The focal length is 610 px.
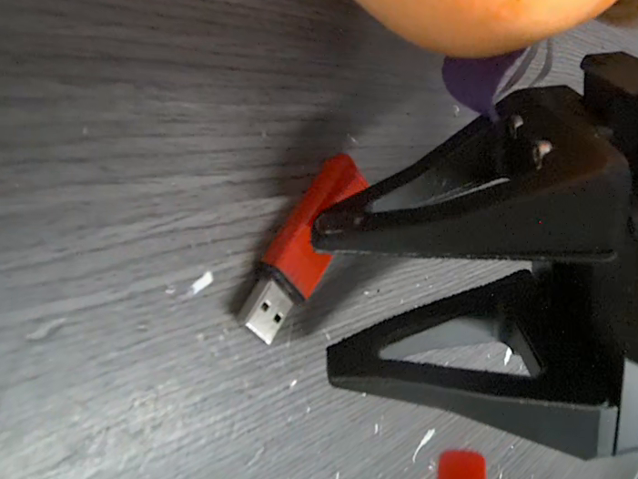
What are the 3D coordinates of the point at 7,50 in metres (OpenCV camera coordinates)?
(-0.053, -0.032, 0.119)

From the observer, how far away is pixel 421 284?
0.230 metres

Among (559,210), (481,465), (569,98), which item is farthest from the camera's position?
(569,98)

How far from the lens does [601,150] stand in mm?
130

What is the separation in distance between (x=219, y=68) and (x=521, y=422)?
4.49 inches

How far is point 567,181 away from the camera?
0.130 m

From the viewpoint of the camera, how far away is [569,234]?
134 mm

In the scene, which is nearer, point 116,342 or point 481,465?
point 481,465

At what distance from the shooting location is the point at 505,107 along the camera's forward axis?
169 millimetres

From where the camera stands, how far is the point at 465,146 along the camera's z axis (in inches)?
6.76

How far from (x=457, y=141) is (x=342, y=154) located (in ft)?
0.115

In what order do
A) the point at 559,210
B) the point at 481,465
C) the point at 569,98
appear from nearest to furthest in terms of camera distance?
the point at 481,465
the point at 559,210
the point at 569,98

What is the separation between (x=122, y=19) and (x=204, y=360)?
77 mm

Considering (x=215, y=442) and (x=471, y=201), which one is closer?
(x=471, y=201)

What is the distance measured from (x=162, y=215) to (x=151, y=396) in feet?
0.129

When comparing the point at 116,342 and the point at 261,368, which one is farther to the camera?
the point at 261,368

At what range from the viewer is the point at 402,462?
0.238 metres

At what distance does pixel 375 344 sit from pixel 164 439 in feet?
0.187

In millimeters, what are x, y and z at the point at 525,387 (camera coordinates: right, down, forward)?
(56, 37, 158)

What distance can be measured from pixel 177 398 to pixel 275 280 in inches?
1.39

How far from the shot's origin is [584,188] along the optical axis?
0.129 meters

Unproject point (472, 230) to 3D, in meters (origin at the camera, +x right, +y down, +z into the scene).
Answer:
(0.037, -0.002, 0.141)

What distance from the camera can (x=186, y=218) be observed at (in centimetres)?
15.1
